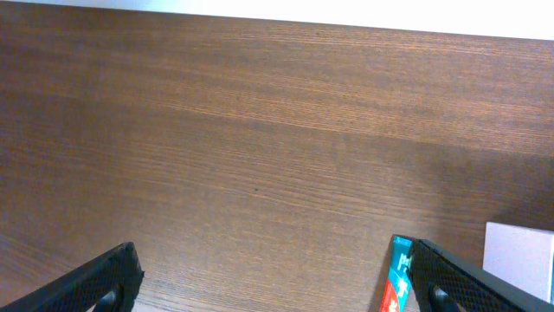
In this image, how far are the gripper's fingertips from the toothpaste tube? Say it as you would aloud.
Two hundred ninety millimetres.
